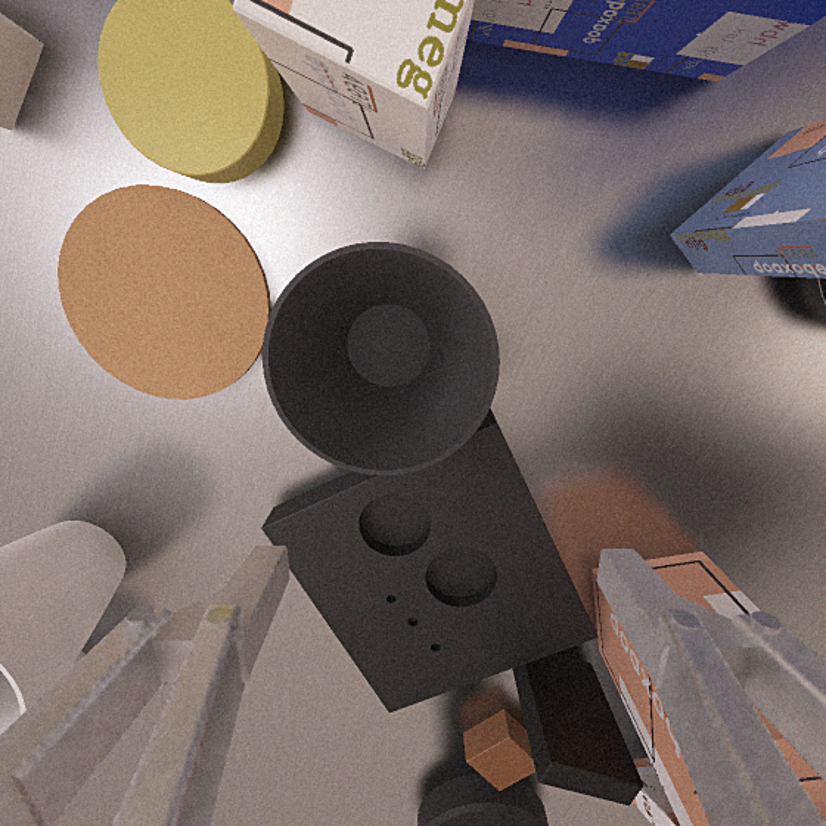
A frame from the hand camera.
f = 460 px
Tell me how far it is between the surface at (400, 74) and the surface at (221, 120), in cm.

9 centimeters

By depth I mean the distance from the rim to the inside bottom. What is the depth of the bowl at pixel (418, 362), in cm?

5 centimeters

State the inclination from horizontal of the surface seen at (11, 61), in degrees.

90°

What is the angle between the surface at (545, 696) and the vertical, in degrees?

0°

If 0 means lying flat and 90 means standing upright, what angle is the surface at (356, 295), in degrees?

59°

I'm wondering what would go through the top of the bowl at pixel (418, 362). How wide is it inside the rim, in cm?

8 centimeters

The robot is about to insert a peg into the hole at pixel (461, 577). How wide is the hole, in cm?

4 centimeters

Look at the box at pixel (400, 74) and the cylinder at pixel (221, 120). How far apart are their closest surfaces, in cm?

1 centimeter

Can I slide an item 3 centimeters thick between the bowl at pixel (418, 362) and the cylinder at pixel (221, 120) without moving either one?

yes

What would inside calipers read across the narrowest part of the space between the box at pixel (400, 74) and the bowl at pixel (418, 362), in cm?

3 centimeters

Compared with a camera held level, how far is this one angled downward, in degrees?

72°

